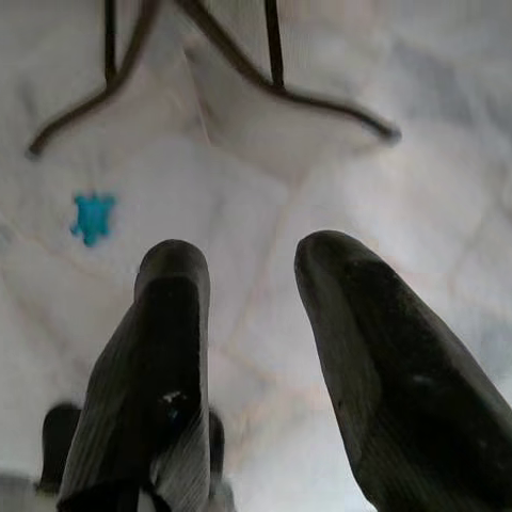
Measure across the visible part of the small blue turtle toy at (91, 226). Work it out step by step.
True size ≈ 9.1 cm
Edges: (89, 247), (95, 194)
Apparent size = √((95 − 89)² + (247 − 194)²) = 53 px
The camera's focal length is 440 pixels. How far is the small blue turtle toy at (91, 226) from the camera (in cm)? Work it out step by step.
Depth = focal length × true size / apparent size = 440 × 9.1 / 53 = 75.5 cm
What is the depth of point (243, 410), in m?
0.638
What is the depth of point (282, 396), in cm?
63.9
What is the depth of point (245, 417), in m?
0.636
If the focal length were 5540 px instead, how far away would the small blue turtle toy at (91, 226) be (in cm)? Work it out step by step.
Depth = focal length × true size / apparent size = 5540 × 9.1 / 53 = 951.2 cm
